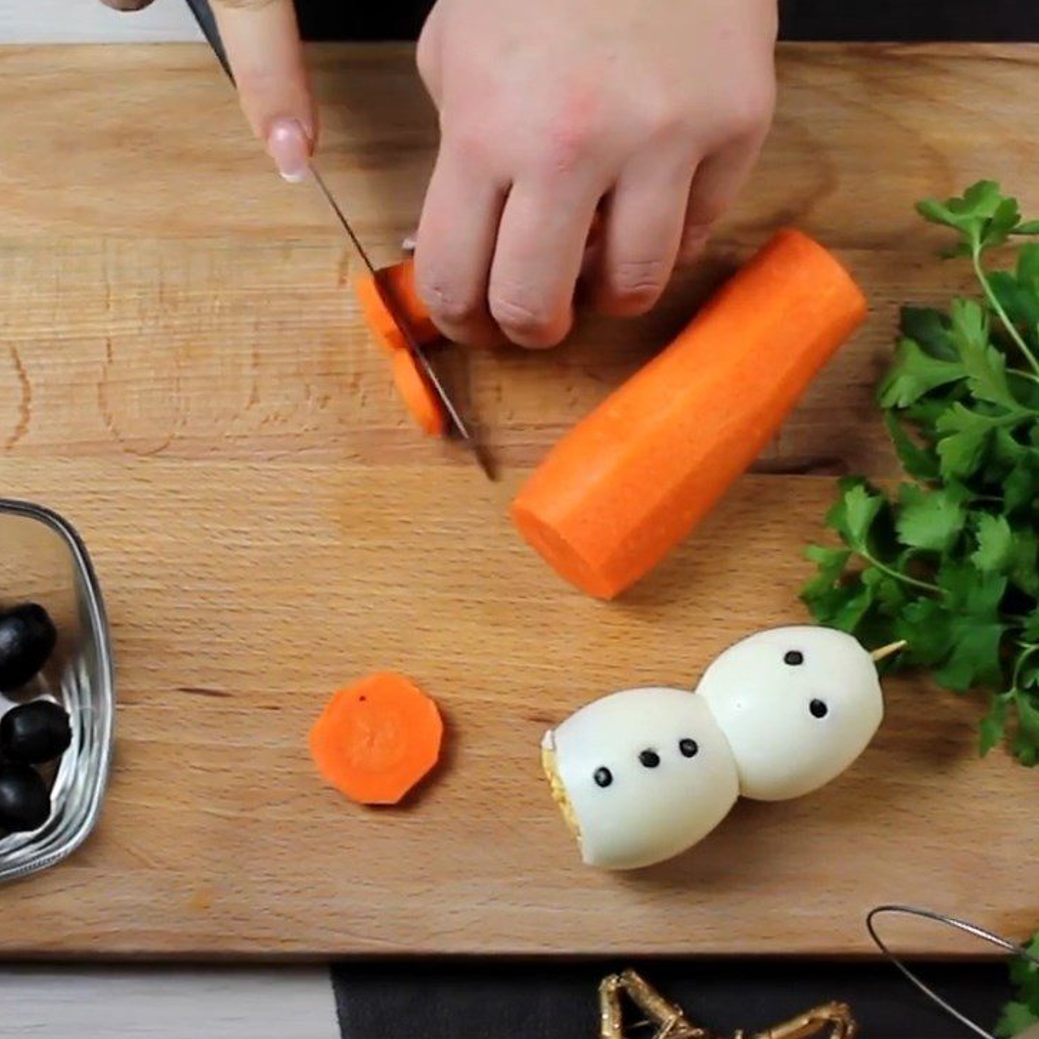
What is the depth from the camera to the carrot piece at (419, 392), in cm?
64.6
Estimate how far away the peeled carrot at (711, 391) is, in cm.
63.9
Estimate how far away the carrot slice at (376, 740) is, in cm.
62.9
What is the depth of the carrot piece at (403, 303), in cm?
64.8
